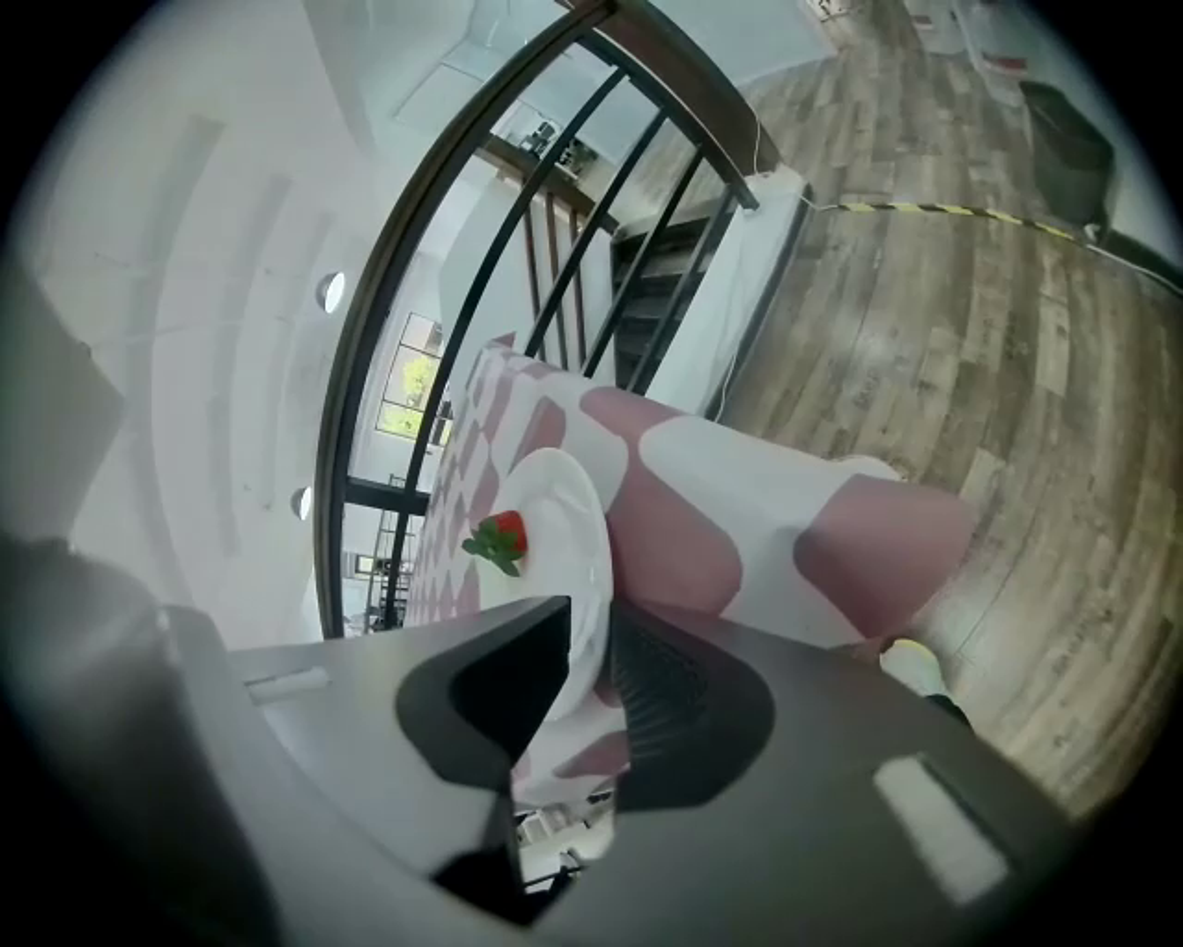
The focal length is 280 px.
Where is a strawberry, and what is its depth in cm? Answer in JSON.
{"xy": [501, 542], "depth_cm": 16.0}
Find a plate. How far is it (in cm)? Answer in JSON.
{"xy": [553, 520], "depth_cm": 15.2}
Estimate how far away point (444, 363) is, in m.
0.607
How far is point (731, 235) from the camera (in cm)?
87.6
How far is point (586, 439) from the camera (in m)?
0.159
